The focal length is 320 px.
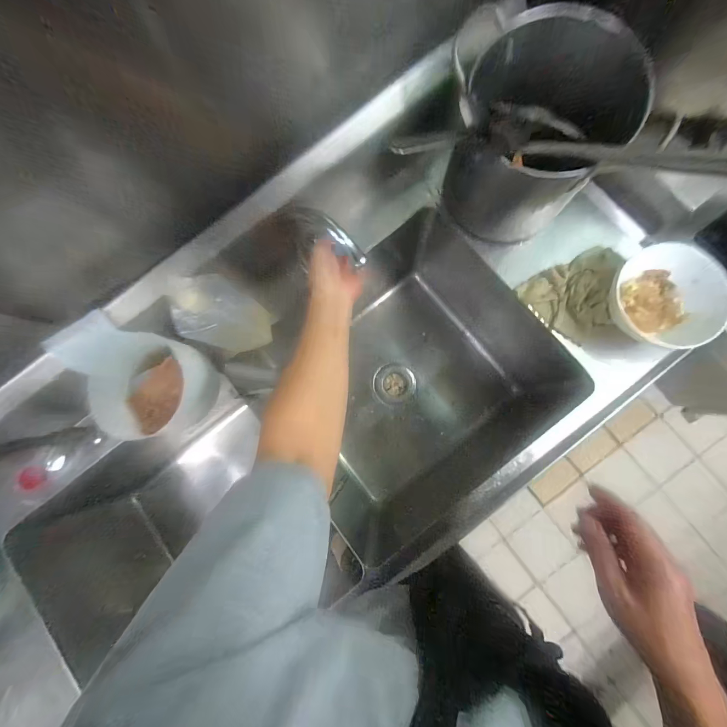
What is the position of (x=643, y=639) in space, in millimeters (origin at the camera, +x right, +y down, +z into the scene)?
(247, 243, 279)

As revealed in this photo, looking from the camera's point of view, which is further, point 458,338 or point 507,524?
point 507,524

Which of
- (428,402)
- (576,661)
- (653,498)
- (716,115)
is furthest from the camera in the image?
(653,498)

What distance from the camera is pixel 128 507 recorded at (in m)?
0.778

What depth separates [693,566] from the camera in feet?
3.745

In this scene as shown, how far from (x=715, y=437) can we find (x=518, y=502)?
2.583 feet

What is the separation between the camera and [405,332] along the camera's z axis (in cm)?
91.6

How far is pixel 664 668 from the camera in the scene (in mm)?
267

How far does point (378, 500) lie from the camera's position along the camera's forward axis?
825mm

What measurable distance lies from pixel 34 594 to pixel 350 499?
64.9 centimetres

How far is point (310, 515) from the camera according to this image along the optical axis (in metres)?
0.277

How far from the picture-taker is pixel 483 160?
0.536 metres

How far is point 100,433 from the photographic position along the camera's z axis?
58.8 cm

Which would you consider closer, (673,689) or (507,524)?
(673,689)

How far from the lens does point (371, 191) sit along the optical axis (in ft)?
2.009

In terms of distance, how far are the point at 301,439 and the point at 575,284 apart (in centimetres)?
52.5

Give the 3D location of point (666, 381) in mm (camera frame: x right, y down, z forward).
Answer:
(783, 47, 816)

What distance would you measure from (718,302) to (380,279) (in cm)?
64.6

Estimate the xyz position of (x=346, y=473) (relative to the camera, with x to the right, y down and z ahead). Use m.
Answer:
(-0.041, 0.263, 0.757)

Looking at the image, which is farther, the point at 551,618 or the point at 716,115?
the point at 551,618

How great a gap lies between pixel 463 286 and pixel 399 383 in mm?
312

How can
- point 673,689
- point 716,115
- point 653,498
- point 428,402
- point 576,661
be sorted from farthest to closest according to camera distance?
point 653,498, point 576,661, point 428,402, point 716,115, point 673,689

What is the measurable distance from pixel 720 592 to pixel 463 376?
4.144ft
